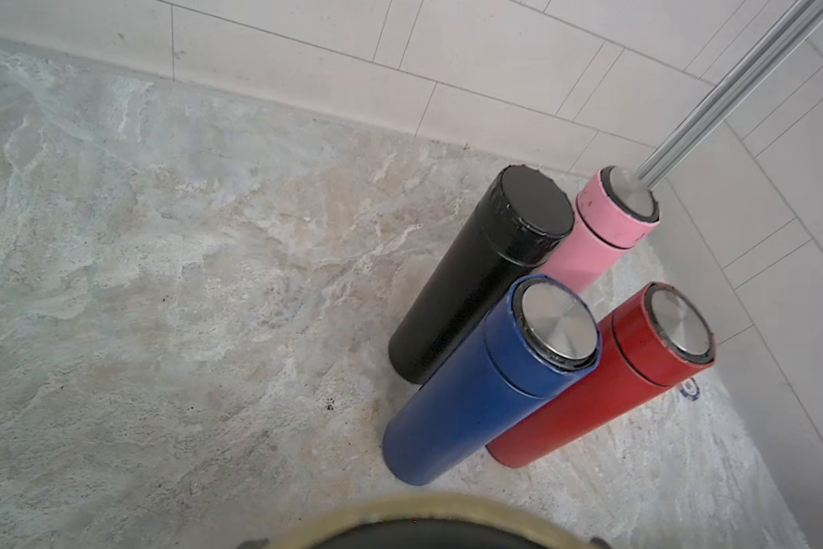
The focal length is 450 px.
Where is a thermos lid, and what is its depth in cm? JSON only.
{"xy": [524, 208], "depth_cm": 29.9}
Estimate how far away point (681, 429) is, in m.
0.576
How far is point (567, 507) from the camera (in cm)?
45.4
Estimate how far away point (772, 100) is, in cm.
67.4
